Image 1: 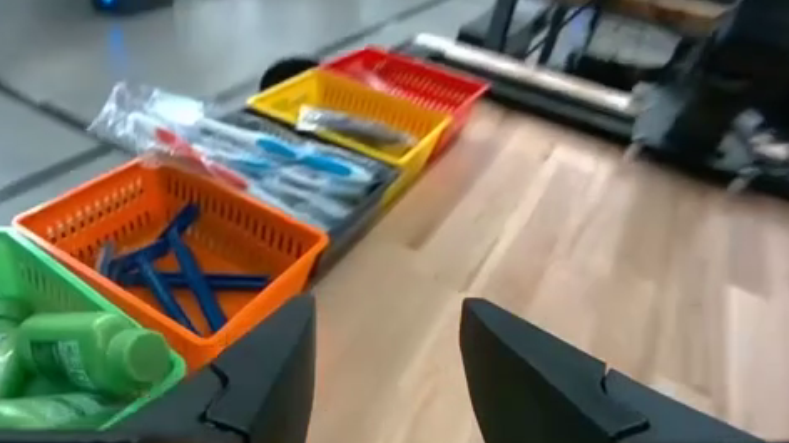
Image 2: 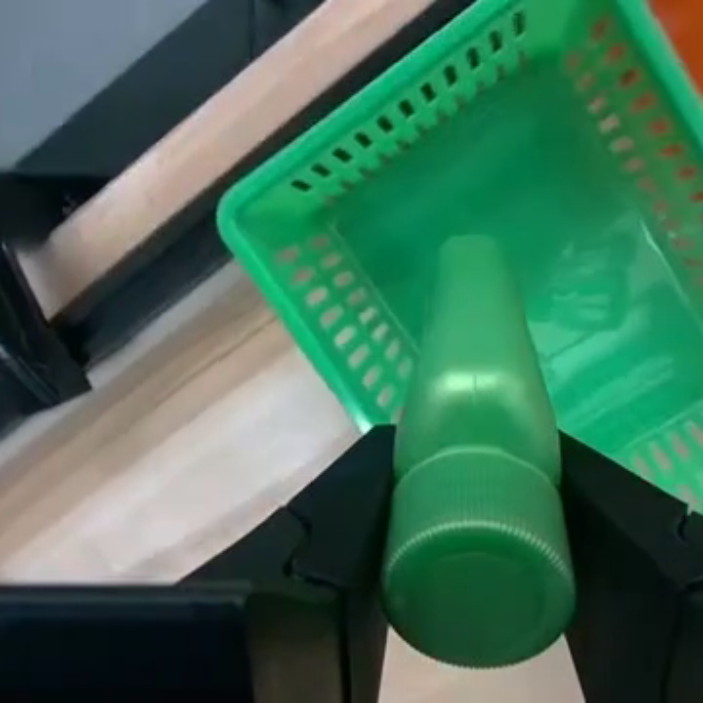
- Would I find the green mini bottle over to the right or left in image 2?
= right
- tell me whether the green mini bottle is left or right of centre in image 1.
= left
